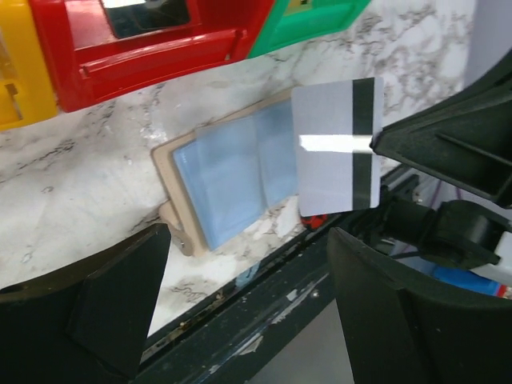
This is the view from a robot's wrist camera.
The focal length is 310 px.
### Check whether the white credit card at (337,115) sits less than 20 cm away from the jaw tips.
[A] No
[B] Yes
[B] Yes

